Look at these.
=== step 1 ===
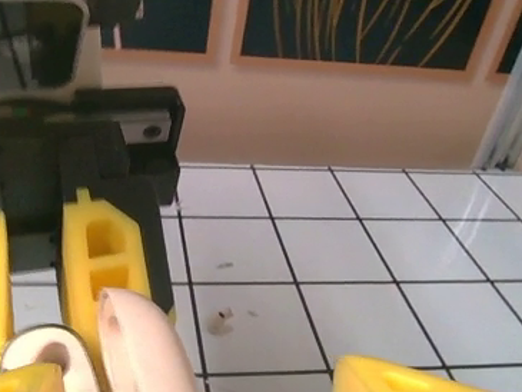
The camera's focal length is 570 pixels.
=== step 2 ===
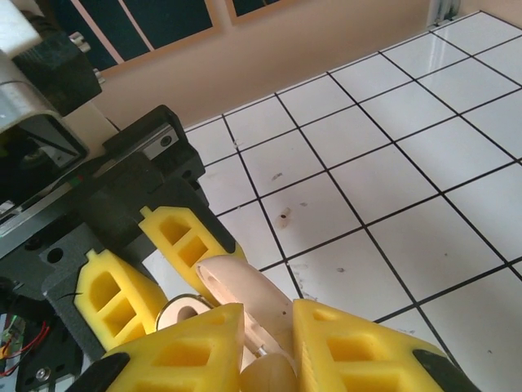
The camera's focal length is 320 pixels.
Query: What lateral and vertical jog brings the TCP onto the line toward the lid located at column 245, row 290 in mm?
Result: left: 7 millimetres and up: 2 millimetres
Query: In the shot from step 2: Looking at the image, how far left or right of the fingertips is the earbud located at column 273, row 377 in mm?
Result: right: 1 millimetre
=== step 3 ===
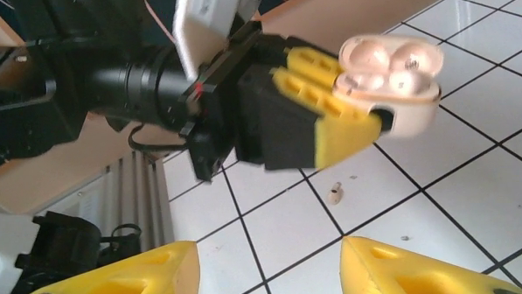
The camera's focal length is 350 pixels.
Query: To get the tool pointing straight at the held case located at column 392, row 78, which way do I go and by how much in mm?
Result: right: 66 millimetres and up: 16 millimetres
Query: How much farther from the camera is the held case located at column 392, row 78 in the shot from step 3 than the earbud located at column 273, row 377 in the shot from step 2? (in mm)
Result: 101 millimetres
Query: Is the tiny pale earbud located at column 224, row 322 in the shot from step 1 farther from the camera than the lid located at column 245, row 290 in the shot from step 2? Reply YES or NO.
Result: YES
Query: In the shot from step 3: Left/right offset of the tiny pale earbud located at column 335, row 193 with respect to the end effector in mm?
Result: right: 85 millimetres
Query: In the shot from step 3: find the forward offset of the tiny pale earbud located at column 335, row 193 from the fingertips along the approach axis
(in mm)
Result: about 263 millimetres
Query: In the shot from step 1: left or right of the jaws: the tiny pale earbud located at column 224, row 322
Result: right
